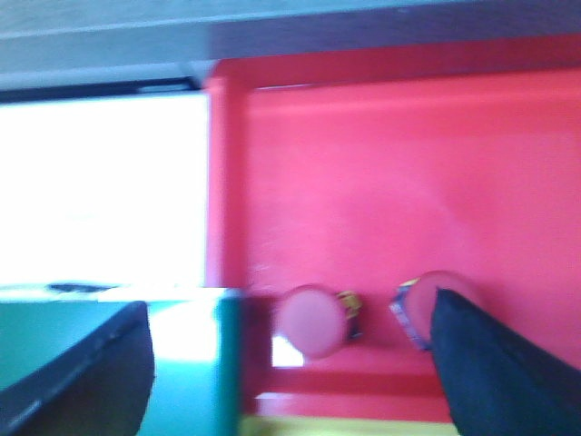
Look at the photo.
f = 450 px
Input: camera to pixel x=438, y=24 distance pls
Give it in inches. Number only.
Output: 10.2
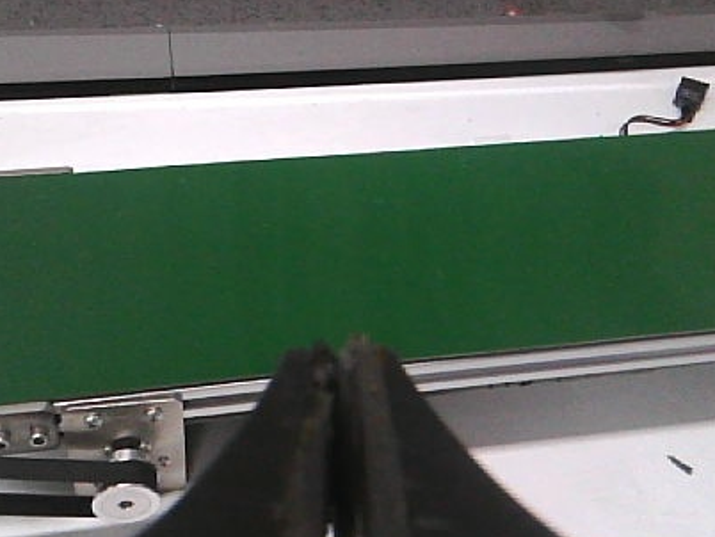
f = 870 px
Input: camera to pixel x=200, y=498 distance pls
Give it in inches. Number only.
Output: 3.0
